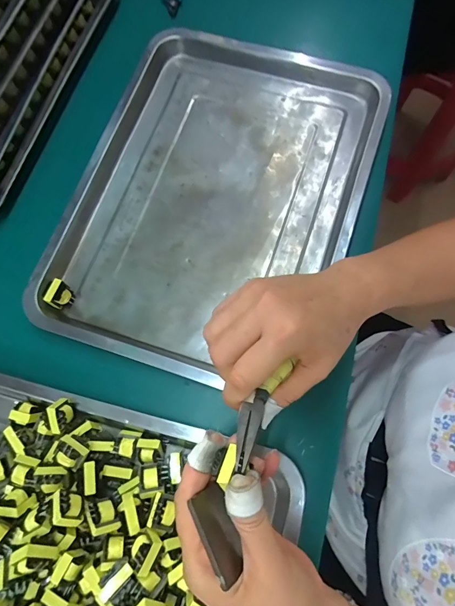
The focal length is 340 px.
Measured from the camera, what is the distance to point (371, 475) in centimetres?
34.1

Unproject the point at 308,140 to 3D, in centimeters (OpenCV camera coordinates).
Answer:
(9.3, -18.7, 40.4)

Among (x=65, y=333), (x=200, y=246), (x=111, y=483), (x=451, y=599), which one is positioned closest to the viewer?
(x=451, y=599)

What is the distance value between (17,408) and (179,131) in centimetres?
34.3

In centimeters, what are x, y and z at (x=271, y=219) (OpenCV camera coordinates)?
(4.8, -8.9, 37.3)

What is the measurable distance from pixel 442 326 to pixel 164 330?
0.361 meters

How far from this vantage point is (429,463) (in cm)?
23.9

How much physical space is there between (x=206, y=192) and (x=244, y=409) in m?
0.264

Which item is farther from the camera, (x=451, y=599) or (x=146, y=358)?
(x=146, y=358)

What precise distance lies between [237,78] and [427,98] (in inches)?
50.45

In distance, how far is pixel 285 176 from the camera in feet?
1.287

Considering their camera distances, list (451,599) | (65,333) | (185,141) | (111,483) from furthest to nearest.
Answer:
1. (185,141)
2. (65,333)
3. (111,483)
4. (451,599)

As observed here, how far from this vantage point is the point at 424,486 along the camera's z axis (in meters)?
0.238

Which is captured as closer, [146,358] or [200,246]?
[146,358]

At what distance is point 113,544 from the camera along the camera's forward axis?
0.831 feet

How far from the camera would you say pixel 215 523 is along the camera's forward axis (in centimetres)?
20.4

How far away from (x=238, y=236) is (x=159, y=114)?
0.616 ft

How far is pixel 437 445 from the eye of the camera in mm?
232

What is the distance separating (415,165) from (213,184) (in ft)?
4.000

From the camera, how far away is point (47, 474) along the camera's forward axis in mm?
273

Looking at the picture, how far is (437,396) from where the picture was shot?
242 mm

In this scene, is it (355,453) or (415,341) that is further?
(415,341)

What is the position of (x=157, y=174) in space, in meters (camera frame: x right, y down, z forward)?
(-0.079, -0.146, 0.404)
